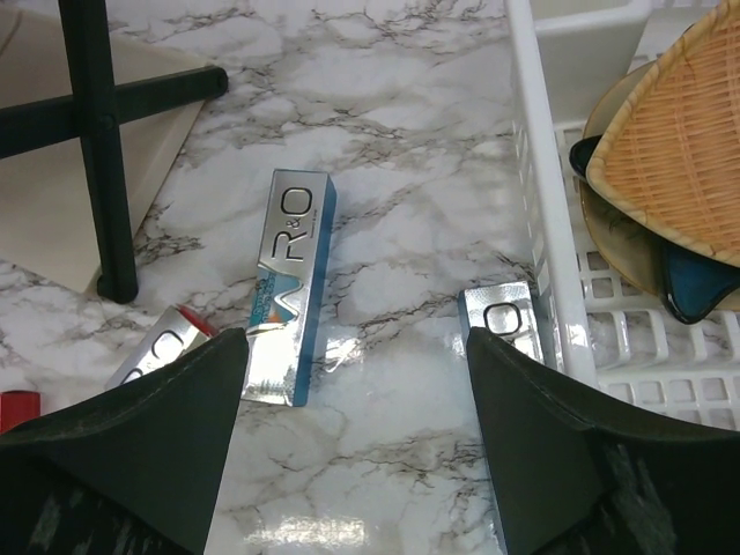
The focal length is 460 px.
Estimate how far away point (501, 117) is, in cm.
40.3
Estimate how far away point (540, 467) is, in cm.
8.5
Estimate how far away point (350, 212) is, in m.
0.400
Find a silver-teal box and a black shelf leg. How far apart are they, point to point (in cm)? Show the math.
Silver-teal box: at (289, 289), depth: about 34.9 cm
Black shelf leg: at (98, 150), depth: about 32.0 cm
Difference in the image plane: about 16.5 cm
Depth difference = 34.9 - 32.0 = 2.9 cm
Distance = sqrt(difference in the image plane^2 + depth difference^2) = sqrt(16.5^2 + 2.9^2) = 16.8 cm
